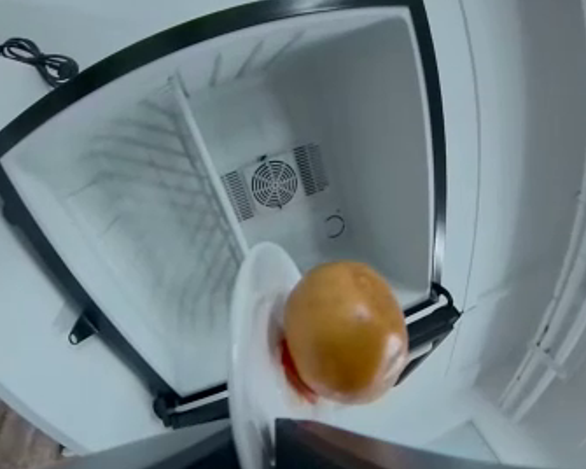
[INFO] the point at (146,81) depth estimate (mm): 203
[INFO] the point at (373,259) z-depth (mm): 476
[INFO] closer to viewer the point at (329,156) vs the point at (392,408): point at (329,156)
[INFO] measured depth of the point at (390,412) (mm): 1909
[INFO] distance from camera to the point at (168,235) (mm): 433
[INFO] range to the point at (480,364) (mm): 2058
[INFO] spatial distance the point at (146,81) to the point at (390,412) (mm): 2578
